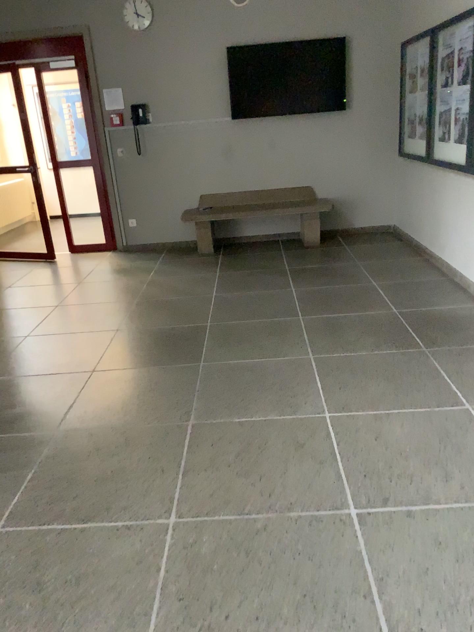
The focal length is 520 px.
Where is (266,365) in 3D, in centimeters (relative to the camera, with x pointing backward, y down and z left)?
(-320, 34, -19)

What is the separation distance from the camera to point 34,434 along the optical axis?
8.72 ft

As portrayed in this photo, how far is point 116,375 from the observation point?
127 inches

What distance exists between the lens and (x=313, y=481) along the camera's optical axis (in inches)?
84.4

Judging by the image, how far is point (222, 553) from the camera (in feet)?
5.96

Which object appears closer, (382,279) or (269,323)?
(269,323)

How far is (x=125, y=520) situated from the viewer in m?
2.01

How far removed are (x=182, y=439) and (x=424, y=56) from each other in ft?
13.2

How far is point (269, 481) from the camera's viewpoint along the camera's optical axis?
7.11ft

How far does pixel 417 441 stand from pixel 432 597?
820 mm

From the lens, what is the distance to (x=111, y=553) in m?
1.86

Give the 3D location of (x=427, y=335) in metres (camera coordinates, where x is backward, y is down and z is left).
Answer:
(-3.40, 0.17, -1.24)

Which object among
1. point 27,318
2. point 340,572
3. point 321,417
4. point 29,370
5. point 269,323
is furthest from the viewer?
point 27,318

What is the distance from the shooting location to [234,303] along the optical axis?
4.30 meters

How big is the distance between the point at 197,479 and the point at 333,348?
57.2 inches

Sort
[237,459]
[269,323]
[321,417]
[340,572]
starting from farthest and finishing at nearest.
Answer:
[269,323] → [321,417] → [237,459] → [340,572]

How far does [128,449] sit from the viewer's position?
2463 mm

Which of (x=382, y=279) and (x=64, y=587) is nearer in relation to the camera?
(x=64, y=587)

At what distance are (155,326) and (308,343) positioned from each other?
3.95 ft

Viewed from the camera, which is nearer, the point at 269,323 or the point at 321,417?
the point at 321,417

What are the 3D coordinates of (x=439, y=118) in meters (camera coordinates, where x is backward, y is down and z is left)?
(-4.48, -1.63, -1.74)

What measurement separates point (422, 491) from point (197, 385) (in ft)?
4.57

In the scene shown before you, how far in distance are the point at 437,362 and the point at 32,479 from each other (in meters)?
2.23
